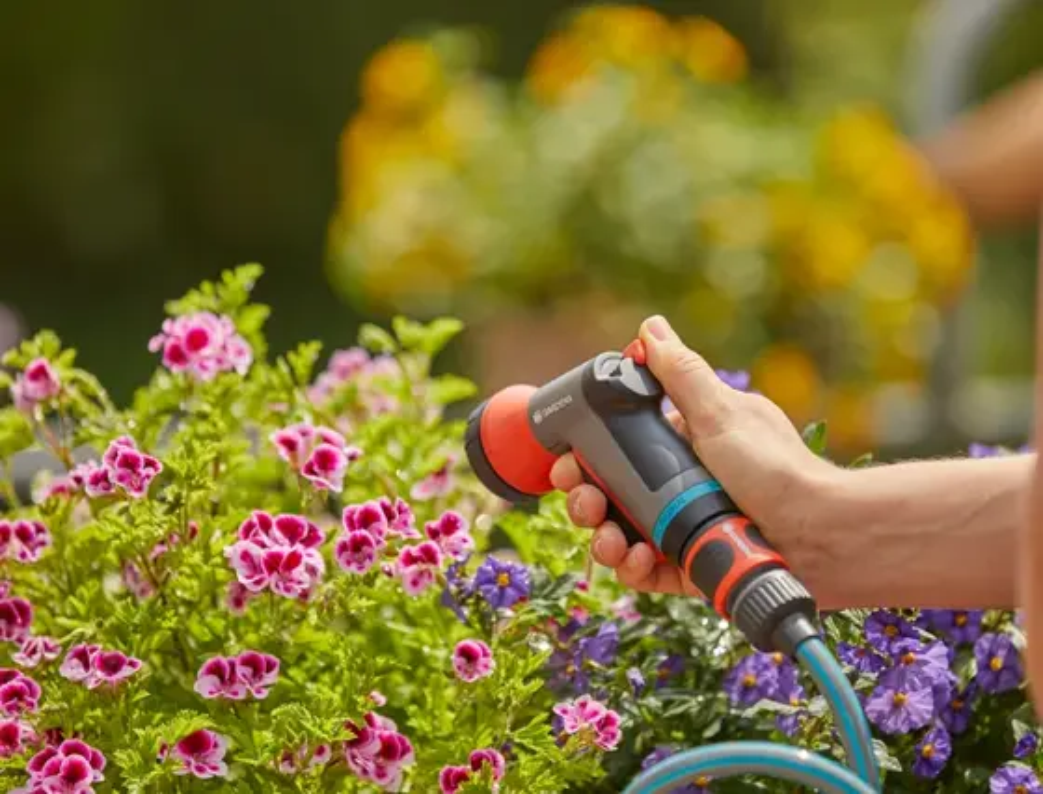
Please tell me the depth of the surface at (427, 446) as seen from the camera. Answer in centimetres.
155.1 cm.
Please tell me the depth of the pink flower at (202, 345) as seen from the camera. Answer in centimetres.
148.0 cm.
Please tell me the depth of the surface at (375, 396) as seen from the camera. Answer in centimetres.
164.3 cm.
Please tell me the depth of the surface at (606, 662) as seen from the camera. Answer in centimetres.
143.6 cm.
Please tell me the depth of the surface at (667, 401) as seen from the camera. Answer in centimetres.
132.9 cm.
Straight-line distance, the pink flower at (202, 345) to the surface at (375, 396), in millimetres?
Estimated: 183 mm.
